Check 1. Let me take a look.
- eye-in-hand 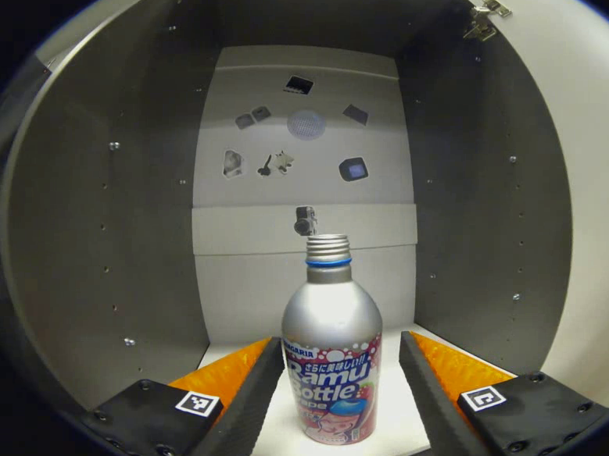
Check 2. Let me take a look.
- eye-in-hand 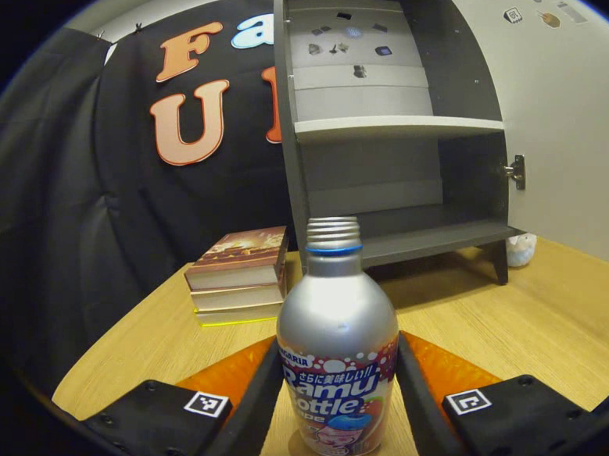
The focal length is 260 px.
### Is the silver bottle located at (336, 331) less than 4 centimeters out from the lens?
no

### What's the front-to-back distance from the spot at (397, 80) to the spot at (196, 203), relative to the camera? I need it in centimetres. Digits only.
30.0

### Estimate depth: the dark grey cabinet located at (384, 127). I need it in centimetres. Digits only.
31.4

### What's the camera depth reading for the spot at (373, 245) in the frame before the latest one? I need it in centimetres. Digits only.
38.6

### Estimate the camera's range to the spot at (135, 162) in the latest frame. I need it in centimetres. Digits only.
80.4

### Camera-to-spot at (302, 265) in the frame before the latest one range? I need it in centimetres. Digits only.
37.5

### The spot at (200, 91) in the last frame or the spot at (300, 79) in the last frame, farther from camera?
spot at (200, 91) in the last frame

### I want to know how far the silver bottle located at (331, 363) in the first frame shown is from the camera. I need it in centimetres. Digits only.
11.9

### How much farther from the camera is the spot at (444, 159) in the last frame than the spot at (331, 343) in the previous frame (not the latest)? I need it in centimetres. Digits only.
42.0

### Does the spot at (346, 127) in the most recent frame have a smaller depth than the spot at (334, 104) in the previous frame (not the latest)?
yes

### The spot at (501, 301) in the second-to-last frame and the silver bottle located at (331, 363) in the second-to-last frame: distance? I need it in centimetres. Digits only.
21.9

